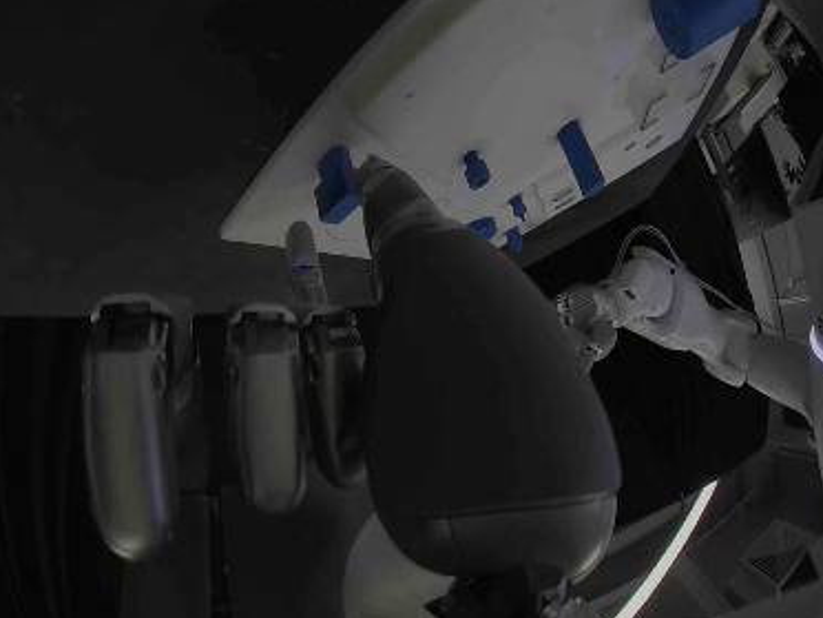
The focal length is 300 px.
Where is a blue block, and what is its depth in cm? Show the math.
Pixel: (578, 151)
Edges: (566, 126), (596, 193)
Size in pixels = √((596 - 566)² + (193 - 126)²) = 73 px
Real size ≈ 3.8 cm
Depth = focal length × real size / size in pixels = 300 × 3.8 / 73 = 15.6 cm
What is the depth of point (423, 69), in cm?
9.8
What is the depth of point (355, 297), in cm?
41.8
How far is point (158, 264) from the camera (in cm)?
18.0
